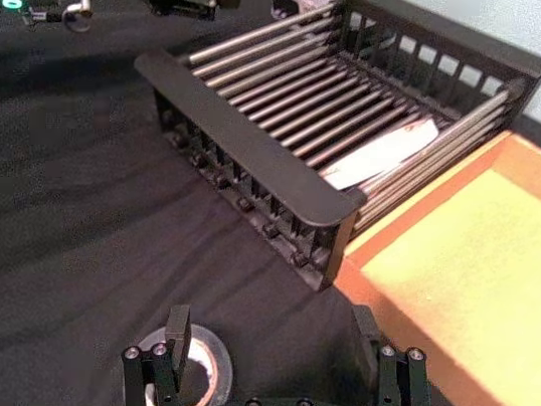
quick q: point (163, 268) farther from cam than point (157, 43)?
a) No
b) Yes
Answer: a) No
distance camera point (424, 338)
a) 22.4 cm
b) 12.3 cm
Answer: a) 22.4 cm
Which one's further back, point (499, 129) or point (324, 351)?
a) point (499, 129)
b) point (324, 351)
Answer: a) point (499, 129)
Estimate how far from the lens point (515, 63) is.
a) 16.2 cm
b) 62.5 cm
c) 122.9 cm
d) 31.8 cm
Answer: d) 31.8 cm
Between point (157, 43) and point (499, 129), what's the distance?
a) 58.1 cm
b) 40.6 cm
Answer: b) 40.6 cm
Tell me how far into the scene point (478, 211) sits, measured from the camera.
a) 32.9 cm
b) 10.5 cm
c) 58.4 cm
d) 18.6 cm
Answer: a) 32.9 cm
